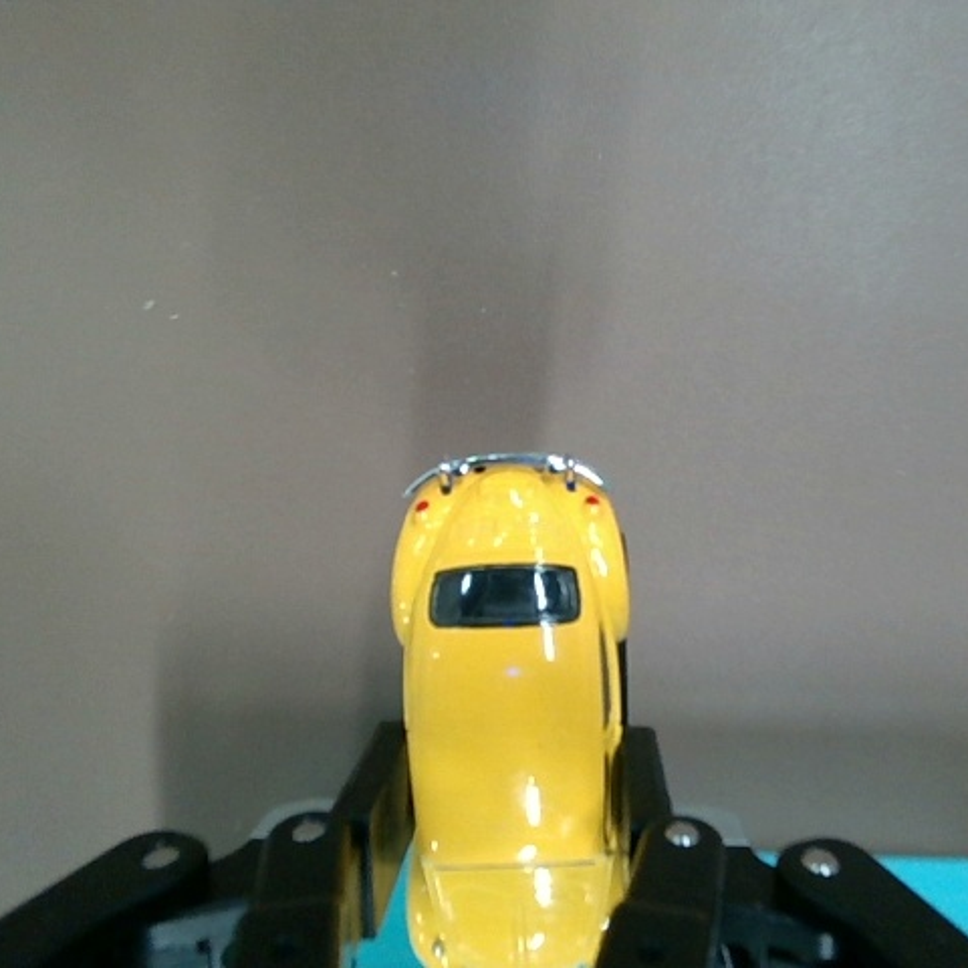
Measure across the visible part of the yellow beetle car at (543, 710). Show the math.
Physical size ≈ 3.9 cm
Edges: (406, 710), (622, 710)
Apparent size = 622 - 406 = 216 px
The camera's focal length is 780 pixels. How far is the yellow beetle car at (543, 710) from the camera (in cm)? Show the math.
Depth = focal length · physical size / apparent size = 780 · 3.9 / 216 = 14.1 cm
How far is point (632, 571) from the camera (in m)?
0.300
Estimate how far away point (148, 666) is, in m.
0.308
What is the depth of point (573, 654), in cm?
13.6
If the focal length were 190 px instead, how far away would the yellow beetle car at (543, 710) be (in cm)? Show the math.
Depth = focal length · physical size / apparent size = 190 · 3.9 / 216 = 3.4 cm
